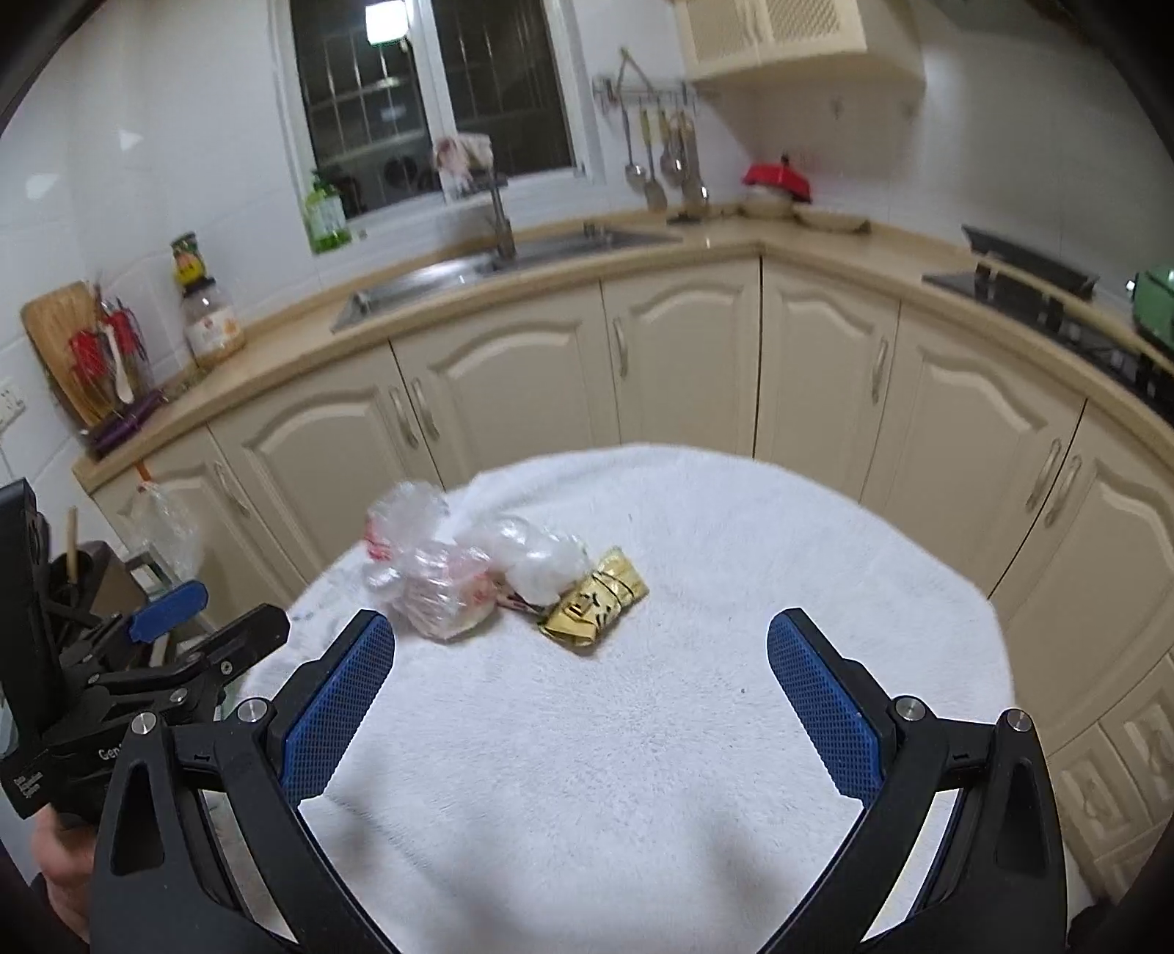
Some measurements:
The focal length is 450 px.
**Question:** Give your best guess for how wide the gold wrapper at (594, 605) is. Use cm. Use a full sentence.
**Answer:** To fit around the gold wrapper at (594, 605), the fingers should spread 3.5 centimeters.

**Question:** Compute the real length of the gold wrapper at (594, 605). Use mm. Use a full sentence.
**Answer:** At its longest, the gold wrapper at (594, 605) measures roughly 71 millimeters.

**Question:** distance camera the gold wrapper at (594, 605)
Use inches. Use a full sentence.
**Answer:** From where the picture was taken, the gold wrapper at (594, 605) is about 10.9 inches away.

